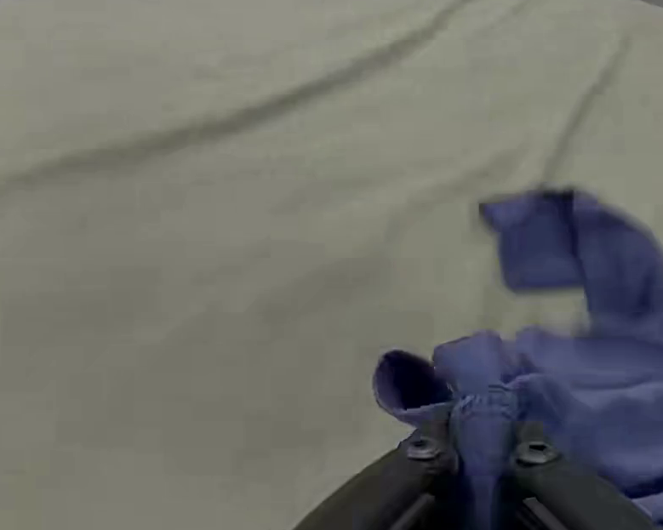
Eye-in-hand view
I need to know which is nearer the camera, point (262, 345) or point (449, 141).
Point (262, 345)
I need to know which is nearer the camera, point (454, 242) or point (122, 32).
Point (454, 242)
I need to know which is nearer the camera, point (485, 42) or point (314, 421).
Point (314, 421)
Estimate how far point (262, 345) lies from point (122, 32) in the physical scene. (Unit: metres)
0.471 meters
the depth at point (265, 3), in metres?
0.591 meters
